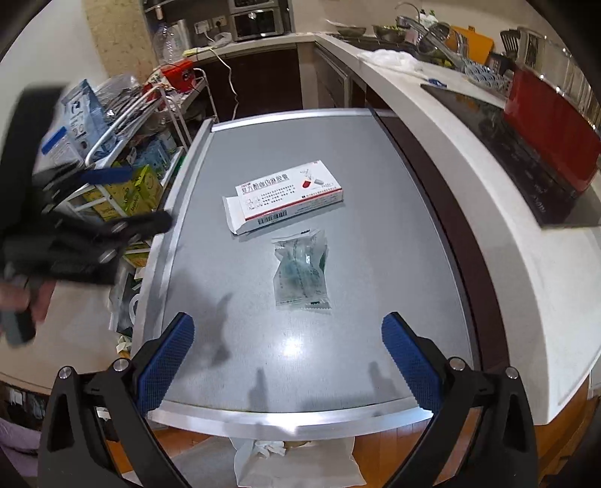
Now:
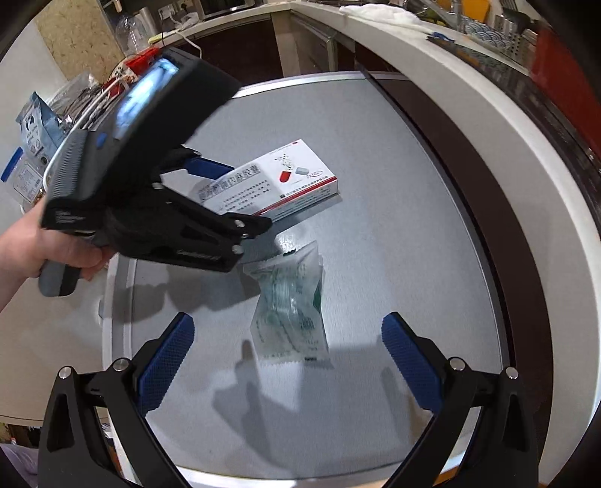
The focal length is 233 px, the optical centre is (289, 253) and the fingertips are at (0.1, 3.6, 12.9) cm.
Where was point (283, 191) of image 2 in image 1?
[304, 193]
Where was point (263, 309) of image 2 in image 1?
[285, 262]
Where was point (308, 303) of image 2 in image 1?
[316, 263]
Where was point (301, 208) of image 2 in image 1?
[315, 208]
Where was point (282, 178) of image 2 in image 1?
[304, 185]
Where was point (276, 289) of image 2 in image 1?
[296, 249]
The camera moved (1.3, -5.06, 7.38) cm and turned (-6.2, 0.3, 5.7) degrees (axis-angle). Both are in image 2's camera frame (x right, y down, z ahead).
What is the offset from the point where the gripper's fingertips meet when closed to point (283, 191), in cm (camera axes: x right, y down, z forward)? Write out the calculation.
Same point in image 1: (304, 193)
Lens distortion: small
Without the rotation = (304, 193) rotated by (6.2, -0.3, -5.7) degrees = (296, 164)
Parallax in y = 164 - 191 = -27 px
Pixels from centre = 164 - 253 = -89 px
Depth = (focal length × move down - pixels from centre × move ahead) / parallax = (233 × (-5.06) - (-89) × 7.38) / (-27) = (-1178.98 - (-656.82)) / (-27) = -522.16 / (-27) = 19.3 cm
Right of the camera ≈ -0.6 cm
Down from the camera ≈ -5.3 cm
From the fingertips = (right, down, depth) - fingertips = (-0.6, -5.3, 19.3) - (0.1, 3.6, 12.9) = (-0.7, -8.9, 6.4) cm
Between the fingers? no
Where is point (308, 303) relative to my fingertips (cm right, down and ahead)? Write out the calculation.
Same point in image 1: (316, 263)
Lens distortion: small
Without the rotation = (316, 263) rotated by (6.2, -0.3, -5.7) degrees = (314, 235)
Parallax in y = 235 - 303 = -68 px
Pixels from centre = 235 - 253 = -18 px
Depth = (focal length × move down - pixels from centre × move ahead) / parallax = (233 × (-5.06) - (-18) × 7.38) / (-68) = (-1178.98 - (-132.84)) / (-68) = -1046.14 / (-68) = 15.4 cm
Right of the camera = (x - centre x) × depth / focal length = (308 - 289) × 15.4 / 233 = 1.3 cm
Down from the camera = (y - centre y) × depth / focal length = (303 - 253) × 15.4 / 233 = 3.3 cm
From the fingertips = (right, down, depth) - fingertips = (1.3, 3.3, 15.4) - (0.1, 3.6, 12.9) = (1.2, -0.3, 2.5) cm
Between the fingers? no
